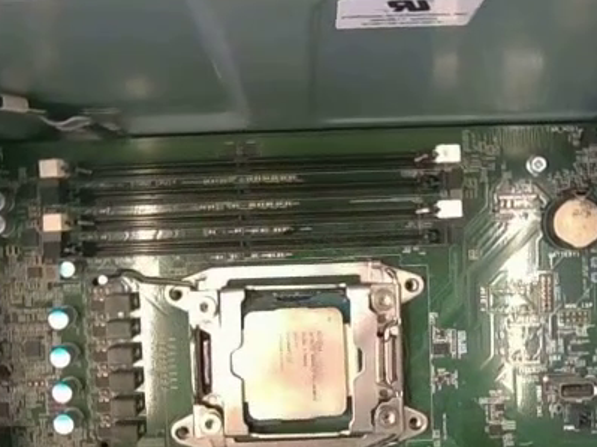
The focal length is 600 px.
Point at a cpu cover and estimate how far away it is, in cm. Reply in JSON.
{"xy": [219, 368], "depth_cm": 23.2}
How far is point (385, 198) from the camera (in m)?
0.236
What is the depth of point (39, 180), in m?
0.219
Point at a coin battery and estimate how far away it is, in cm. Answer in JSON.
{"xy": [569, 220], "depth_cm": 23.3}
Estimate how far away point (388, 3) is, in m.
0.122
